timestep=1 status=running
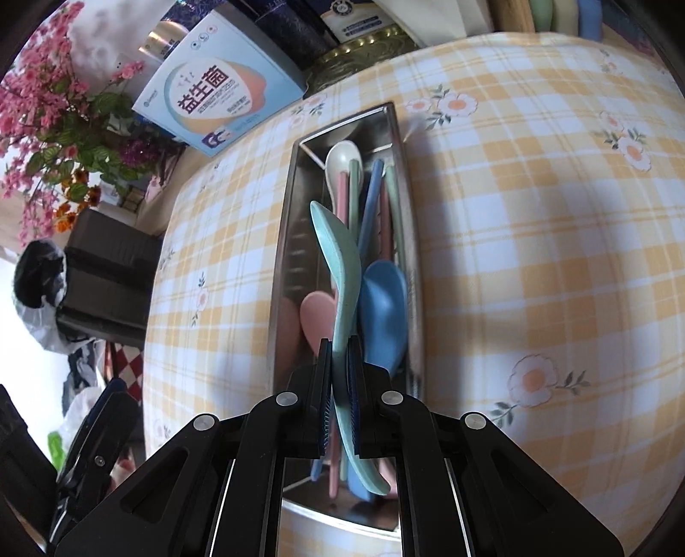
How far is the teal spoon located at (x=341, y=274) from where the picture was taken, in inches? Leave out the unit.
4.7
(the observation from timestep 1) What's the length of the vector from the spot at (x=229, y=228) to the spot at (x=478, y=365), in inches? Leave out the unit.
11.6
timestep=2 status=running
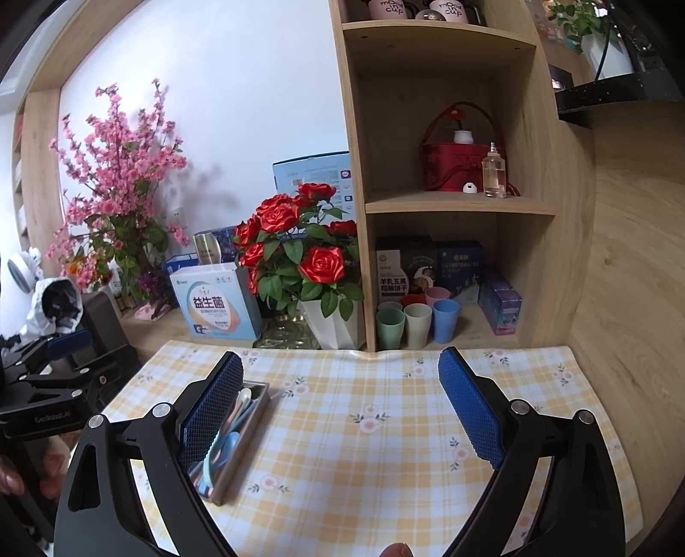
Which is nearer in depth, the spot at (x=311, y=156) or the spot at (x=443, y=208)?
spot at (x=443, y=208)
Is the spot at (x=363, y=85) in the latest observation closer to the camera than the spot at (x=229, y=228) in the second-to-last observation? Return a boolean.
False
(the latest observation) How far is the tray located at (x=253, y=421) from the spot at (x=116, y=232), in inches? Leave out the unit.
36.9
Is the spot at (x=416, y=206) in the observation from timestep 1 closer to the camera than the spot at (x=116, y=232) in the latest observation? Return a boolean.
True
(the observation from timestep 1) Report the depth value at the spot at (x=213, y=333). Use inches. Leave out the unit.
10.2
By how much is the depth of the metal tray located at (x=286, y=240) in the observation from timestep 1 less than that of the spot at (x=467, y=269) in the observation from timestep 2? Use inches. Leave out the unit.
23.0
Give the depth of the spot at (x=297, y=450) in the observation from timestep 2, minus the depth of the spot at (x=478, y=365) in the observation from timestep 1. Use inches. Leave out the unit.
10.6
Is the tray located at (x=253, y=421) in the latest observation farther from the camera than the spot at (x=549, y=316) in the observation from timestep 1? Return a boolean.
True
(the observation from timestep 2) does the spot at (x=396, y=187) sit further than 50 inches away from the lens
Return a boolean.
False
